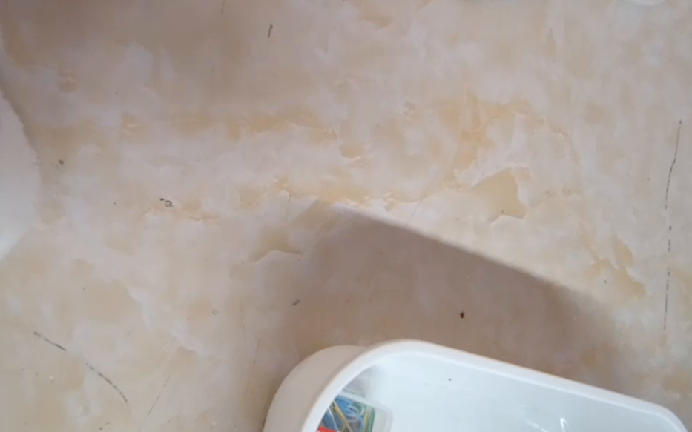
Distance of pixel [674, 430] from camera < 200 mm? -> no
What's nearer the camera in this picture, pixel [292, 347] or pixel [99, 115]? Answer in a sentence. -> Between pixel [292, 347] and pixel [99, 115], the one that comes first in depth is pixel [99, 115].
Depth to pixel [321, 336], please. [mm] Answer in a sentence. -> In this image, the depth of pixel [321, 336] is roughly 250 mm.
